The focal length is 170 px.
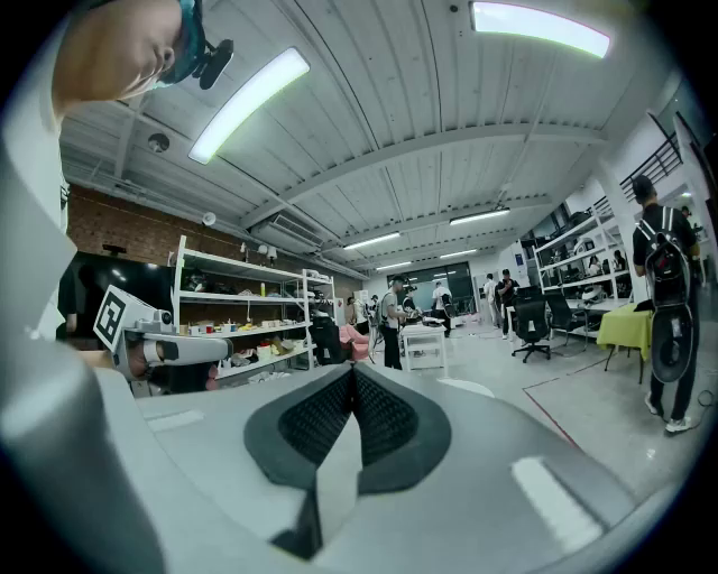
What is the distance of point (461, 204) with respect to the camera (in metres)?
3.17

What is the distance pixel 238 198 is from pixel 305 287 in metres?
2.02

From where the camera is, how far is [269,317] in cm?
318.2

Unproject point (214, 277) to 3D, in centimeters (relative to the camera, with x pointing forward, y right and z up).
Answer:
(231.0, -229.0, 9.1)

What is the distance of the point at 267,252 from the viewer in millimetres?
2653

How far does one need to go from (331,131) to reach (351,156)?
1.483 feet

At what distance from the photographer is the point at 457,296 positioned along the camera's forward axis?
5.74m

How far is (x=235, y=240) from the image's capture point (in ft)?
9.15

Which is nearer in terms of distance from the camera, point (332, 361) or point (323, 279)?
point (332, 361)

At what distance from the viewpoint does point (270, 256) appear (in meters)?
2.70

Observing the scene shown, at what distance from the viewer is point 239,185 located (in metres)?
2.06

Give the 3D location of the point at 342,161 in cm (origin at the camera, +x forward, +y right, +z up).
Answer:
(199.6, -17.8, 161.6)

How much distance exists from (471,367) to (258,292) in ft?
13.60

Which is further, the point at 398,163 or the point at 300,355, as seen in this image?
the point at 300,355

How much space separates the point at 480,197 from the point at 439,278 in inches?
140.69

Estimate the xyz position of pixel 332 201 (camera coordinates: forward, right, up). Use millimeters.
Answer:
(2851, -417, 1457)

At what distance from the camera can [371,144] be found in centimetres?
172.8

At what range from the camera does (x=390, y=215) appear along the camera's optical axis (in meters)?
3.54

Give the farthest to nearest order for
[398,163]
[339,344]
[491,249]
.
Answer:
1. [491,249]
2. [339,344]
3. [398,163]

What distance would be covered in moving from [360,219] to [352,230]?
0.52 metres

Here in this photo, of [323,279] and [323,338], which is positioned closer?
[323,338]

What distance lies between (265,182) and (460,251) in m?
5.87

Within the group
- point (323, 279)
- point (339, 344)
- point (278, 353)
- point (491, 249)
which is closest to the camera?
point (278, 353)
